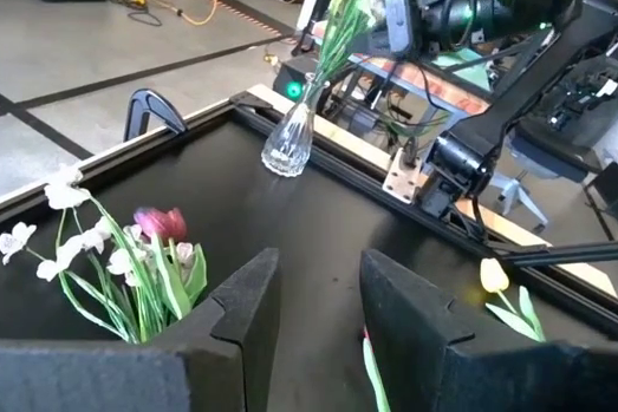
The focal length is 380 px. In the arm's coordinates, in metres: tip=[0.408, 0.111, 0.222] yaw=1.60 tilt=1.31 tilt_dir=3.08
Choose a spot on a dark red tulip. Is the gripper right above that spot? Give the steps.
Dark red tulip: at (160, 223)
Going straight down, the gripper lands: below the picture
Offset right in the picture ~ -0.080 m
Offset up in the picture ~ 0.212 m
Picture right, in the arm's axes = (cos(yaw), sin(yaw)) = (cos(1.60), sin(1.60)) = (-0.029, 1.000)
Picture up, in the arm's axes = (-sin(yaw), cos(yaw)) = (-1.000, -0.029)
Move = offset right * picture right + offset up * picture up = -0.080 * (-0.029, 1.000) + 0.212 * (-1.000, -0.029) = (-0.210, -0.086) m
Target = tip + move = (0.408, 0.111) + (-0.210, -0.086) = (0.198, 0.025) m
Length of the move = sqrt((-0.210)**2 + (-0.086)**2) = 0.227 m
Lined up (within 0.02 m)? 0.227 >= 0.02, so no
